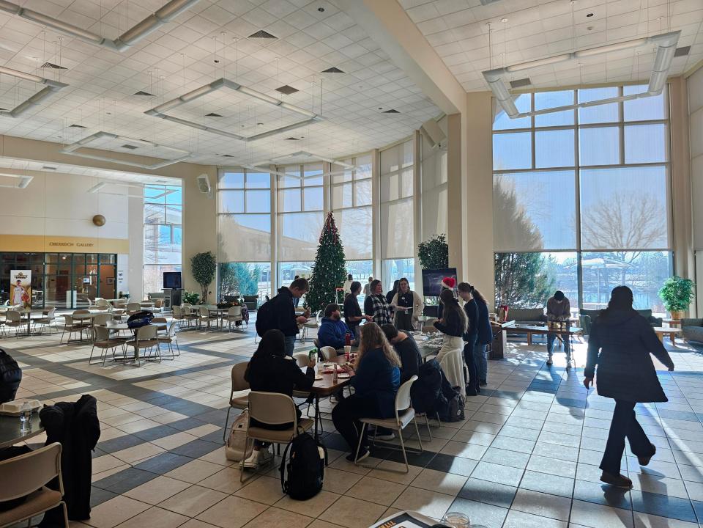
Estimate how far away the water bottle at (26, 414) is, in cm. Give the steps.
Endpoints: (27, 400), (23, 432)
Actual size ~ 22.3 cm
Size in the image = sqrt((27 - 23)**2 + (432 - 400)**2) = 32 px
Focal length ~ 450 px
Distance = focal length * actual size / size in the image = 450 * 22.3 / 32 = 313.6 cm
